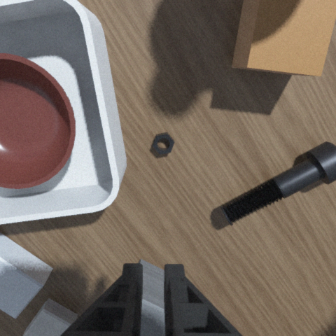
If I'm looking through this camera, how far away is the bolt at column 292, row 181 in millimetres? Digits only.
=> 214
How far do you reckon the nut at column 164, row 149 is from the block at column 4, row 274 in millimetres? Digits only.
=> 141
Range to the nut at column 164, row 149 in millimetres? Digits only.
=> 220
